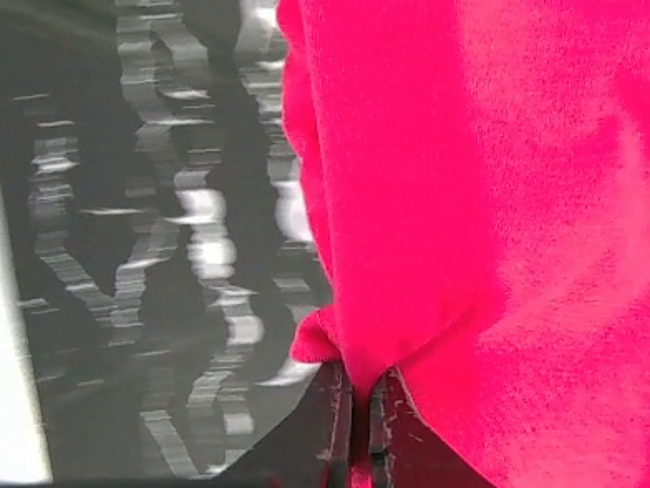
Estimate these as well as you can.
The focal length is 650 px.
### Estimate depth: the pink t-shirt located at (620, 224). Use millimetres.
The distance between the lens and the pink t-shirt located at (620, 224) is 136 millimetres.

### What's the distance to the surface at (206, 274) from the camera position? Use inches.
Along the camera's viewing axis, the surface at (206, 274) is 8.5 inches out.

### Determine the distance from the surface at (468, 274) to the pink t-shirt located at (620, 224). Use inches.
The distance from the surface at (468, 274) to the pink t-shirt located at (620, 224) is 1.4 inches.

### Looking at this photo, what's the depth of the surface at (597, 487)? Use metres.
The distance from the camera to the surface at (597, 487) is 0.141 metres.

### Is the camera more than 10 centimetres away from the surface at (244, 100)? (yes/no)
yes

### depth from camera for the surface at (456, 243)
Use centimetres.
The distance between the lens and the surface at (456, 243) is 13.9 centimetres.

